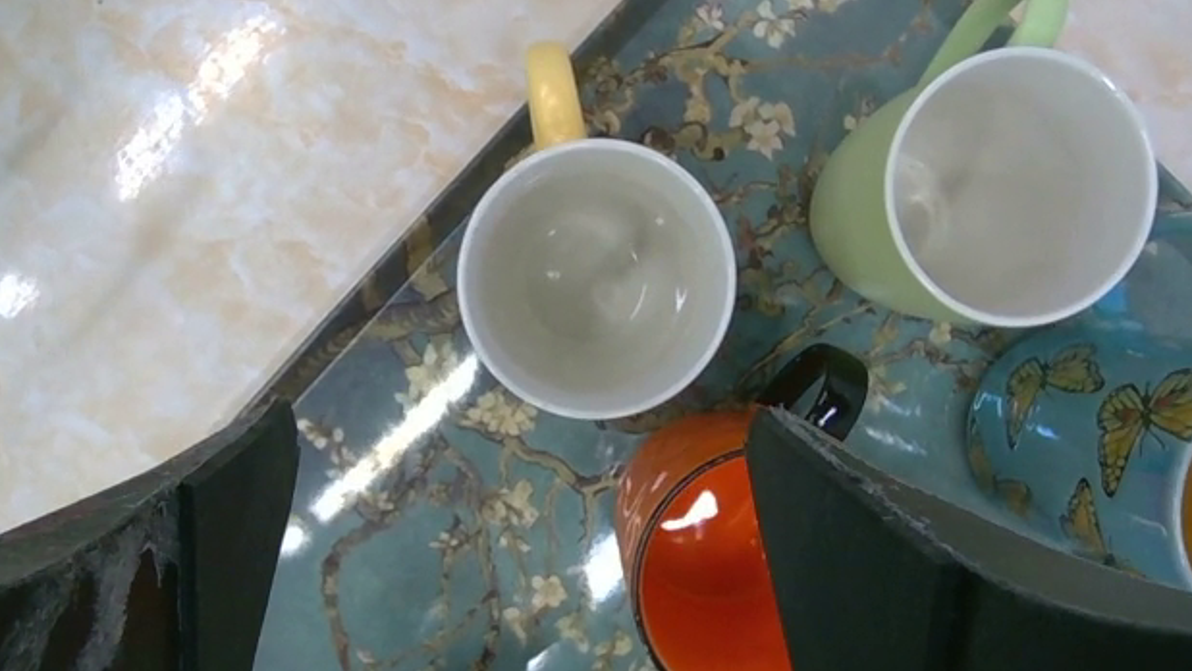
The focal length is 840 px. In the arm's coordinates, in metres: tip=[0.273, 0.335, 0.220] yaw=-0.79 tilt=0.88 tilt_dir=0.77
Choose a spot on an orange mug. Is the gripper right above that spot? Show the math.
Orange mug: at (695, 569)
Where the gripper would land: (523, 385)
Offset right in the picture: about 0.072 m
Offset up in the picture: about -0.084 m
Picture right, in the arm's axes = (cos(yaw), sin(yaw)) = (cos(-0.79), sin(-0.79)) = (0.704, -0.710)
Picture up, in the arm's axes = (-sin(yaw), cos(yaw)) = (0.710, 0.704)
Move = offset right * picture right + offset up * picture up = 0.072 * (0.704, -0.710) + (-0.084) * (0.710, 0.704) = (-0.009, -0.110) m
Target = tip + move = (0.273, 0.335) + (-0.009, -0.110) = (0.264, 0.225) m
Length of the move = sqrt((-0.009)^2 + (-0.110)^2) = 0.110 m
Lined up (within 0.02 m)? 0.110 >= 0.02, so no
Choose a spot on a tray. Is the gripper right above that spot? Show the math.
Tray: at (450, 583)
Where the gripper would land: (523, 385)
Offset right in the picture: about -0.030 m
Offset up in the picture: about -0.091 m
Picture right, in the arm's axes = (cos(yaw), sin(yaw)) = (cos(-0.79), sin(-0.79)) = (0.704, -0.710)
Picture up, in the arm's axes = (-sin(yaw), cos(yaw)) = (0.710, 0.704)
Move = offset right * picture right + offset up * picture up = -0.030 * (0.704, -0.710) + (-0.091) * (0.710, 0.704) = (-0.086, -0.043) m
Target = tip + move = (0.273, 0.335) + (-0.086, -0.043) = (0.187, 0.292) m
Length of the move = sqrt((-0.086)^2 + (-0.043)^2) = 0.096 m
Lined up (within 0.02 m)? 0.096 >= 0.02, so no
